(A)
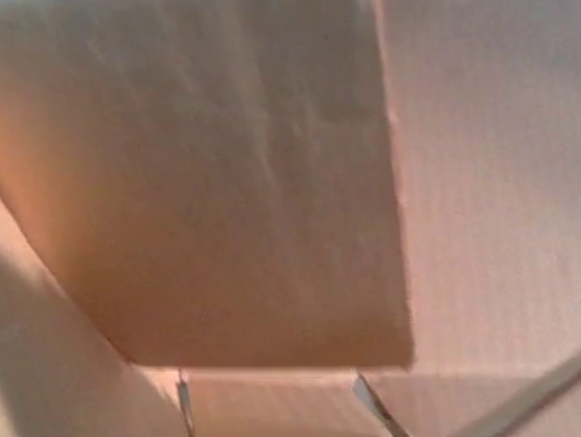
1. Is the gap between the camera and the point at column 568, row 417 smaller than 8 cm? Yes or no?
no
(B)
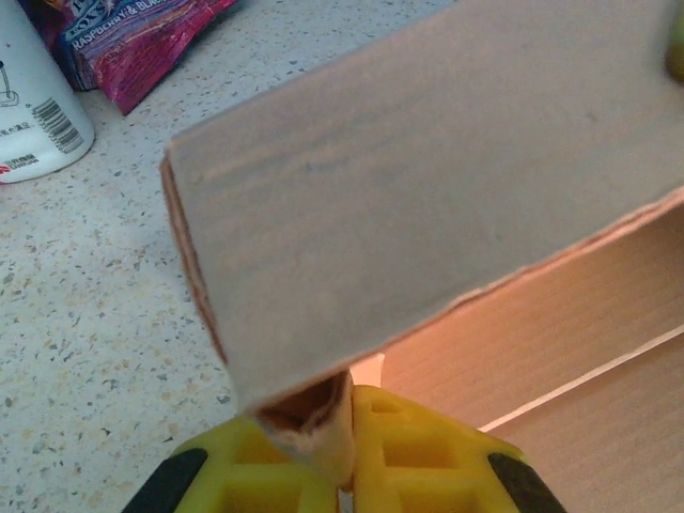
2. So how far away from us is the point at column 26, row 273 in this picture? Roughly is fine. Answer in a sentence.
The camera is 17 cm from the point at column 26, row 273.
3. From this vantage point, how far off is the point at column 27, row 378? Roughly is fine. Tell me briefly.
About 15 cm.
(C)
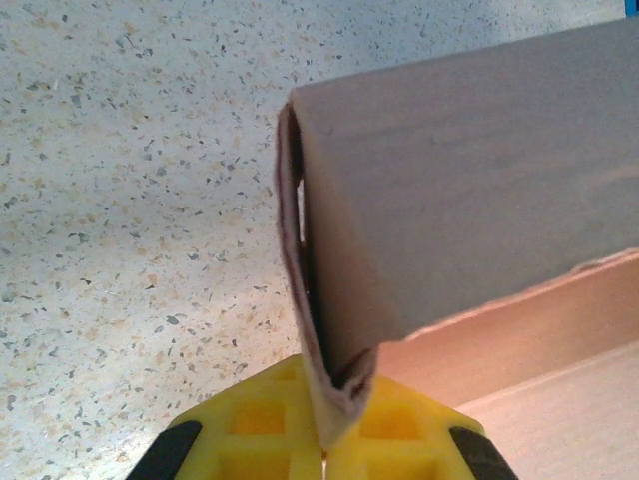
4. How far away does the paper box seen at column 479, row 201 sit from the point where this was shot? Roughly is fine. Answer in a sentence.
It's roughly 5 cm from the lens.
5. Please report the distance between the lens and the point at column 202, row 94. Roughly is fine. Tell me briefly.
16 cm, roughly.
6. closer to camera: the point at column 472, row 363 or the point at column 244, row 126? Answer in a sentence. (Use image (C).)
Pretty sure it's the point at column 472, row 363.
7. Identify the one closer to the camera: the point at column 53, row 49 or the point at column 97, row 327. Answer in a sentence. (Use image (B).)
The point at column 97, row 327 is closest.
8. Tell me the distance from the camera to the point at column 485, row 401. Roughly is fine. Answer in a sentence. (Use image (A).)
The point at column 485, row 401 sits about 15 cm away.
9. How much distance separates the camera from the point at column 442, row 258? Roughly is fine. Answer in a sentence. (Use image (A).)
The camera is 17 cm from the point at column 442, row 258.
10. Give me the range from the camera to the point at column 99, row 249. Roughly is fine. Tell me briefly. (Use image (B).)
Looks like 17 cm.
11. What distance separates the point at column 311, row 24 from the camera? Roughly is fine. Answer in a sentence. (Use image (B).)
The camera is 25 cm from the point at column 311, row 24.
